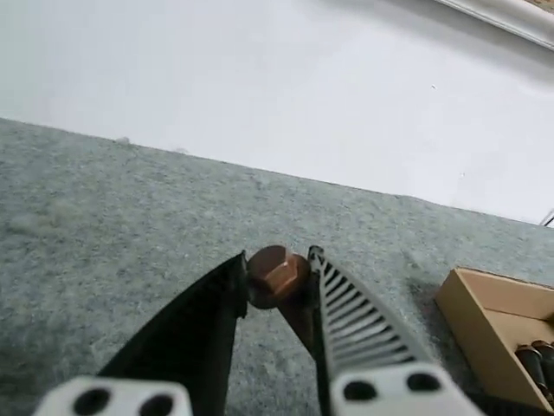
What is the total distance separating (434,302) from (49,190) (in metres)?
0.353

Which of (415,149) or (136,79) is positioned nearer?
(136,79)

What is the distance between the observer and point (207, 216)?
363mm

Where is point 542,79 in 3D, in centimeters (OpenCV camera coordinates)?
(33.6, -16.4, 49.3)

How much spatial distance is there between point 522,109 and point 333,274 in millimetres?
520

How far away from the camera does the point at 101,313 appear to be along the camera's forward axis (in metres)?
0.244

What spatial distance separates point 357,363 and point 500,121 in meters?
0.539

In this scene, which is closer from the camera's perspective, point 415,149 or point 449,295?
point 449,295

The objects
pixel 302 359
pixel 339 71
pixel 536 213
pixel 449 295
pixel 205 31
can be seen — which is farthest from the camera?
pixel 536 213

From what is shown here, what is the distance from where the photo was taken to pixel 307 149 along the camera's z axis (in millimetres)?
484

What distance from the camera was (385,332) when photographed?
0.305ft

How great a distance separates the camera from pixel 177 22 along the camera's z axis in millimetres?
375

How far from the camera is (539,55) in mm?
472

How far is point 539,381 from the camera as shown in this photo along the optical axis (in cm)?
29.8

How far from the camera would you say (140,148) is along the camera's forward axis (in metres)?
0.428

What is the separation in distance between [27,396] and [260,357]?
0.129 metres

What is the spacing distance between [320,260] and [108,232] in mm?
226

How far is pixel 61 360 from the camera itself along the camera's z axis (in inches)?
8.33

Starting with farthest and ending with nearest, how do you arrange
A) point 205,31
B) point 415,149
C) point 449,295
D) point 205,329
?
point 415,149 > point 205,31 > point 449,295 > point 205,329

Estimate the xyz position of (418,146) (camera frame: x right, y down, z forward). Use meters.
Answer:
(0.187, -0.083, 0.515)

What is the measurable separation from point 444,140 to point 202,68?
12.76 inches

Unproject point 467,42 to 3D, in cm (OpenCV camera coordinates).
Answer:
(21.6, -18.9, 44.4)

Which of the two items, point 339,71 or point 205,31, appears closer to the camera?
point 205,31
